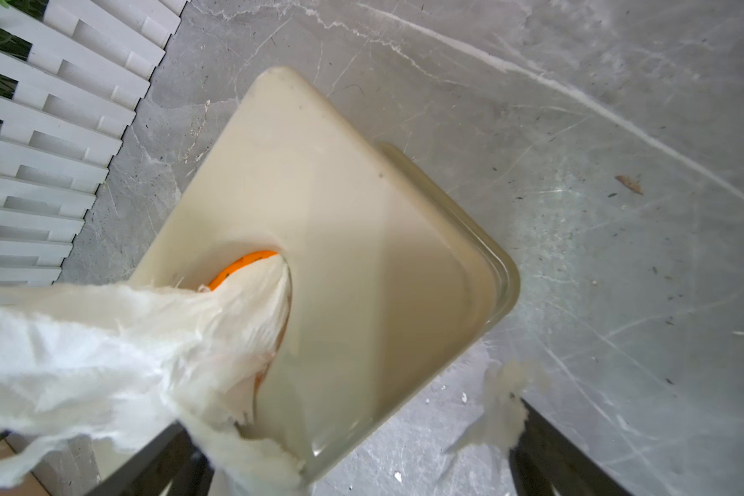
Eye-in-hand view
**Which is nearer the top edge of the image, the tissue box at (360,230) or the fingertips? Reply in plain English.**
The tissue box at (360,230) is closer to the top edge than the fingertips.

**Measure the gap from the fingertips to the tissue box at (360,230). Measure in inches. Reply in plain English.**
The gap between the jaw tips and the tissue box at (360,230) is about 2.2 inches.

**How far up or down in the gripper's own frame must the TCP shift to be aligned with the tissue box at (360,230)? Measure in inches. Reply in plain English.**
The up/down offset of the tissue box at (360,230) from the tool axis, in the tool frame, is 2.1 inches up.

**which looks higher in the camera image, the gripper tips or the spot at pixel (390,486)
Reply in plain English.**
In the camera image, the gripper tips appear higher than the spot at pixel (390,486).

